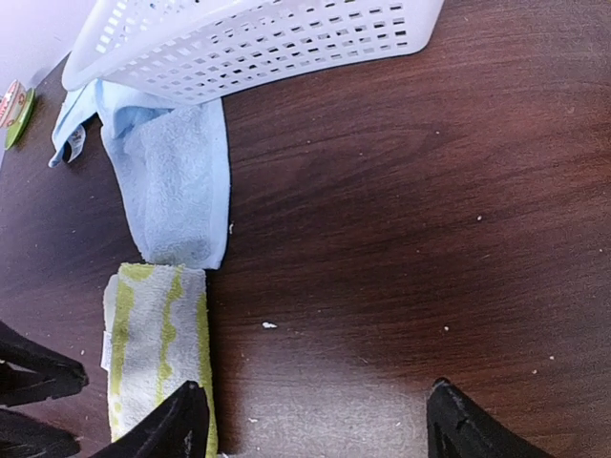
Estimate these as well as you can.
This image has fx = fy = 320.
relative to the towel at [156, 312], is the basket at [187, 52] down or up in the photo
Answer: Up
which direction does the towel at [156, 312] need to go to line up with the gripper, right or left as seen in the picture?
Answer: Right
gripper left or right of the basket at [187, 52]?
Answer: Right
